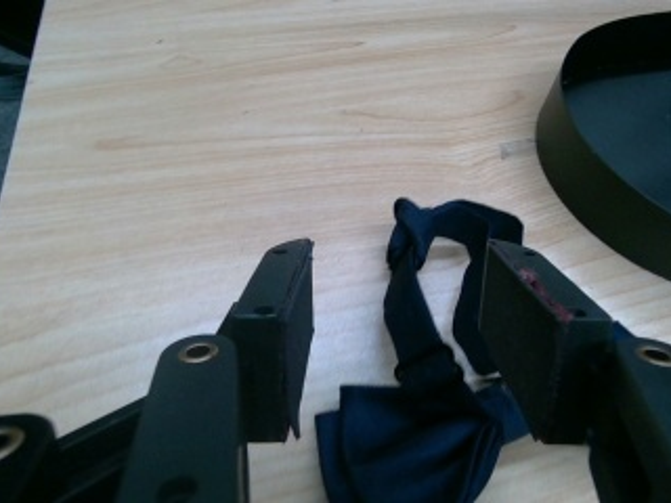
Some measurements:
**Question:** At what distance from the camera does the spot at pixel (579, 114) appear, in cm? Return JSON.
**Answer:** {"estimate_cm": 22.5}

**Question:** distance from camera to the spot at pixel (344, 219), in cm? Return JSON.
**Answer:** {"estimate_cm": 19.3}

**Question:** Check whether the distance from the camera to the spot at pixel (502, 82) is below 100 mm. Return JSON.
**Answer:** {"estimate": false}

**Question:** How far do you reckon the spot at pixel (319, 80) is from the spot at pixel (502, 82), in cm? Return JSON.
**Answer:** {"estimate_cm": 10.0}

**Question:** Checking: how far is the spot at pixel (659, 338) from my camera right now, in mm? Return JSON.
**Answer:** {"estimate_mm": 164}

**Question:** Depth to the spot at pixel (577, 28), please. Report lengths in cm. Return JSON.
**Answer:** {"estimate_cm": 27.6}

